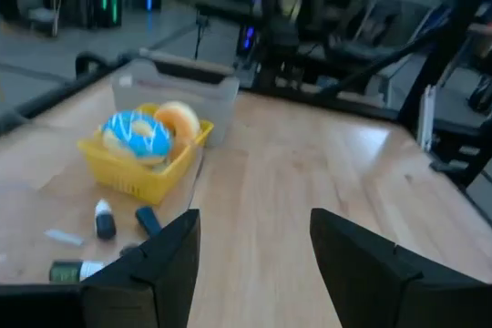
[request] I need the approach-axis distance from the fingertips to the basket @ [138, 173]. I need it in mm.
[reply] About 206 millimetres
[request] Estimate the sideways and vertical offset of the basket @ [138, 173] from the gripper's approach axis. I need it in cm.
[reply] Left by 10.8 centimetres; down by 6.2 centimetres
